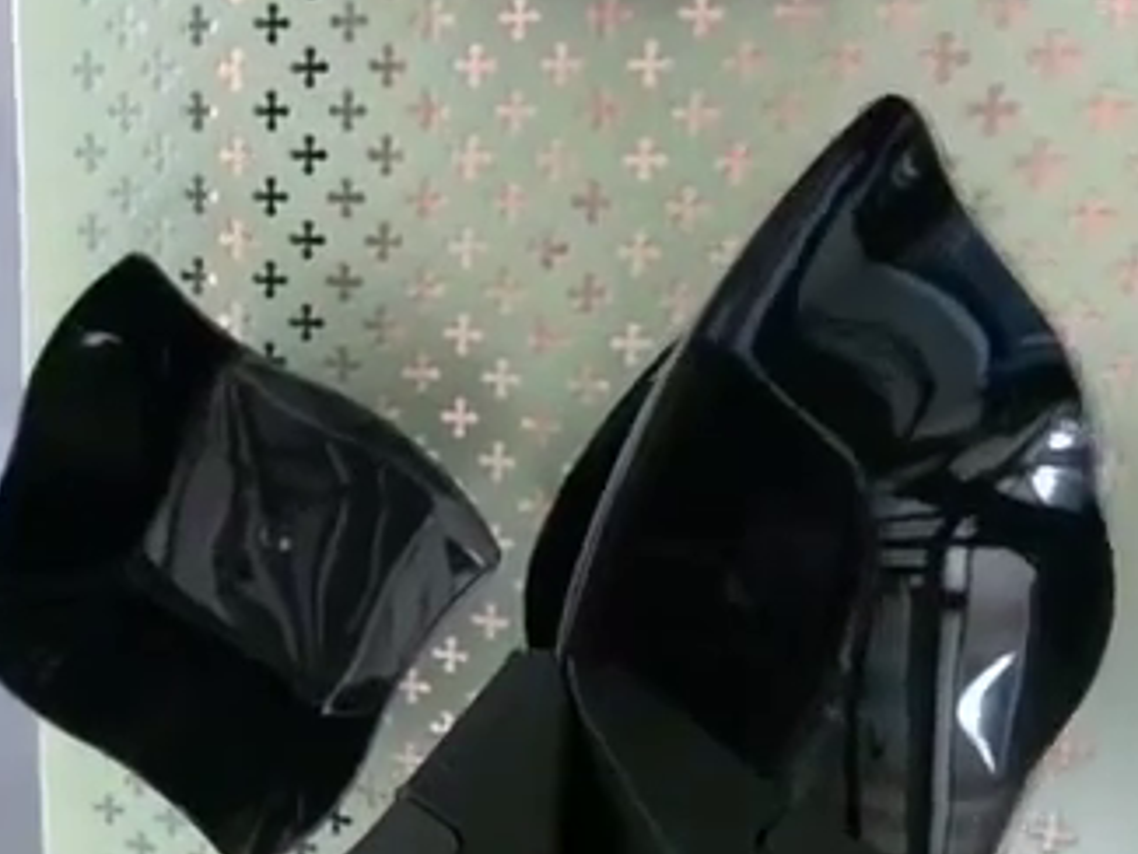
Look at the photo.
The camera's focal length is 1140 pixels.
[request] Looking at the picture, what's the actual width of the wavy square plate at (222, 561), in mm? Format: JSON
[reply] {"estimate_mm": 83}
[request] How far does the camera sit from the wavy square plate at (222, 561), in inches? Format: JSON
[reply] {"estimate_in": 8.2}
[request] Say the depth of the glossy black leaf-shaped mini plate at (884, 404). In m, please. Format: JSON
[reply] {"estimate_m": 0.162}
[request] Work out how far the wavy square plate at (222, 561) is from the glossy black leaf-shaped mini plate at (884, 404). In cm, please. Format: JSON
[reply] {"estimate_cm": 11.7}
